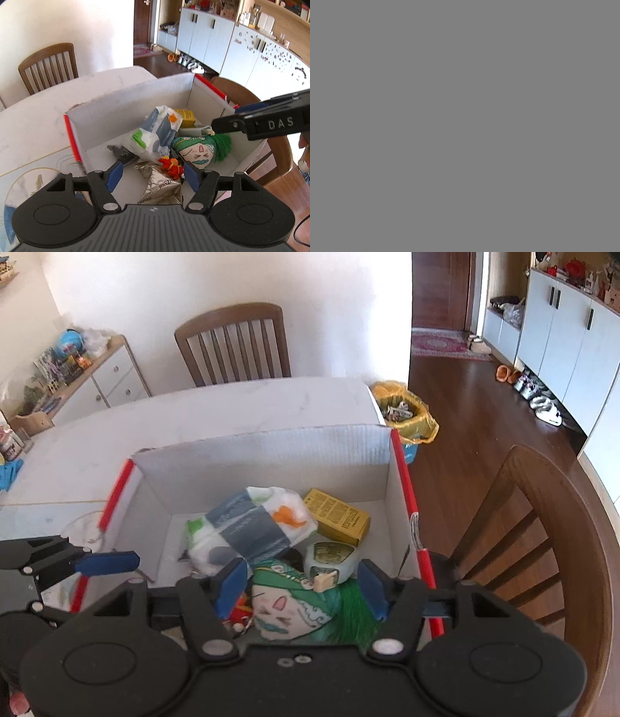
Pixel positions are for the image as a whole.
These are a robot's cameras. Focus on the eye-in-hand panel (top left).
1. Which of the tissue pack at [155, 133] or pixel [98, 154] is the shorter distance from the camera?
the tissue pack at [155, 133]
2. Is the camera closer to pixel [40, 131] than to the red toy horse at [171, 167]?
no
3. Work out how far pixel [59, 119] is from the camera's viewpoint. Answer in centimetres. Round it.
33 centimetres
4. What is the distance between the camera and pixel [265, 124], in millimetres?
85 millimetres
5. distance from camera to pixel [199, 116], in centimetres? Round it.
35 centimetres
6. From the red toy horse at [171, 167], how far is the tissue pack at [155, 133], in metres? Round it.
0.06 metres
